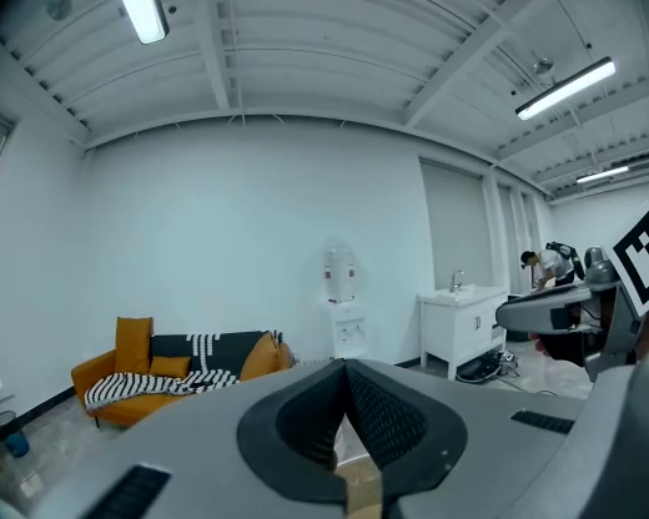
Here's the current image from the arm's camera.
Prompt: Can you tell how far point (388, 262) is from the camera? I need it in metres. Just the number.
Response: 1.87

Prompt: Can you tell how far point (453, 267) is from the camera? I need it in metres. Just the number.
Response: 2.17

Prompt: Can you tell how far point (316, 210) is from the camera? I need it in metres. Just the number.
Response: 1.77

